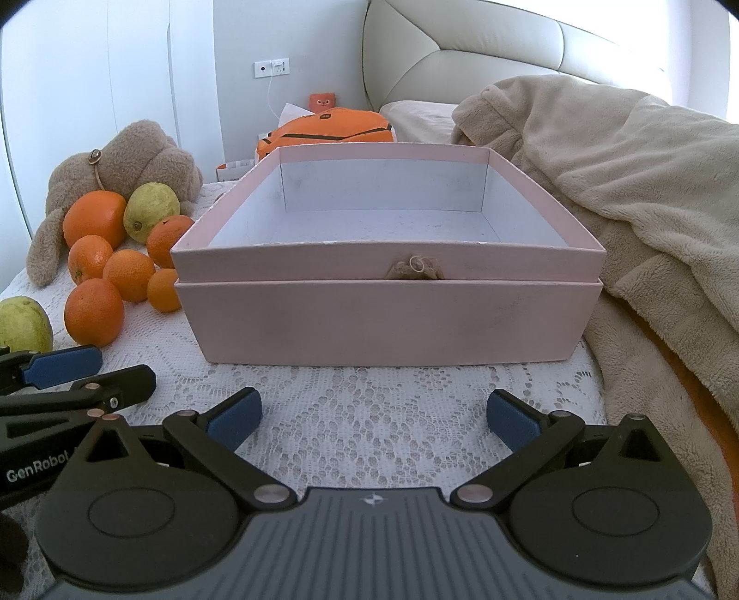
Can you tell how far the fruits seen at 95,312 is from the camera?
1: 6.2 inches
2: 1.3 inches
3: 2.8 inches
4: 13.6 inches
Answer:
1
Estimate how far from the lens the beige fleece blanket seen at 624,194 is.
1: 3.3 inches
2: 6.5 inches
Answer:
2
How far is pixel 339,367 from me, looking through this camera?
1: 6.6 inches
2: 34.9 inches
3: 11.5 inches
4: 20.1 inches
Answer:
1
Estimate the distance from the camera to the box seen at 388,319.
1: 24.4 inches
2: 9.3 inches
3: 15.1 inches
4: 5.8 inches
Answer:
4
